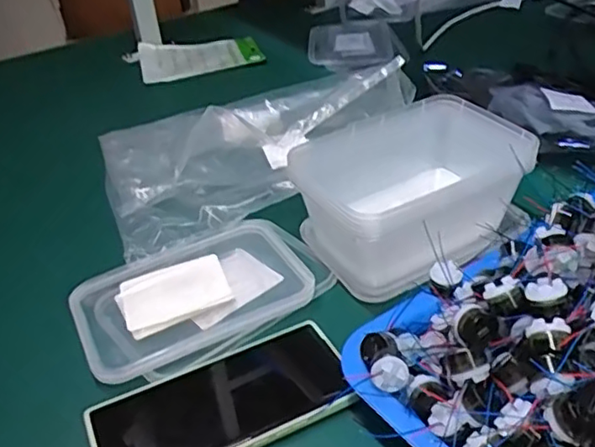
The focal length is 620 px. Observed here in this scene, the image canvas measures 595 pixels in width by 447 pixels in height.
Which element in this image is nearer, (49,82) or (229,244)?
(229,244)

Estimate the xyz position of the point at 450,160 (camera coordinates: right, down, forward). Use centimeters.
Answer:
(13.7, -5.7, 55.3)

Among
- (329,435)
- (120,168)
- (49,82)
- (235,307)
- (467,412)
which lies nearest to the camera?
(467,412)

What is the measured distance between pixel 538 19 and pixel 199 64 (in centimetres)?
52.7

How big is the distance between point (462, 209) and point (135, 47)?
25.30 inches

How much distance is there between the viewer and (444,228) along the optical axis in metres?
0.443

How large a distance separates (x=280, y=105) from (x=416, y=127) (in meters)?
0.224

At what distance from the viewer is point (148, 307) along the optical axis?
1.498 feet

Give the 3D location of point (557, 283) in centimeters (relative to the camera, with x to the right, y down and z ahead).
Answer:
(14.3, 3.3, 33.9)

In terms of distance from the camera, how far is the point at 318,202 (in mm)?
508

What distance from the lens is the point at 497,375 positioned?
12.96 inches

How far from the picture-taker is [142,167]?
62.4 cm

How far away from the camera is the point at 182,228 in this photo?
0.535 meters

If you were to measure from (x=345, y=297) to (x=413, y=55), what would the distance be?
0.491 metres

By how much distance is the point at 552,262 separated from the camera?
35.9 cm

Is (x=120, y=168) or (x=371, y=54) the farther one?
(x=371, y=54)

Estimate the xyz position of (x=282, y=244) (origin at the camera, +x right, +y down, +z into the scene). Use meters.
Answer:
(-0.012, 0.018, 0.511)

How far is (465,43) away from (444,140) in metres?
0.422

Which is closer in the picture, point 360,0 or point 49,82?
point 49,82

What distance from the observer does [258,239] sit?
0.516m

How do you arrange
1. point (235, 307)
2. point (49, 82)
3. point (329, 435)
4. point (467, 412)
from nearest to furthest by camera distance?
point (467, 412), point (329, 435), point (235, 307), point (49, 82)

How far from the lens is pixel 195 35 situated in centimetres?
95.2

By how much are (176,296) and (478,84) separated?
50.2 centimetres
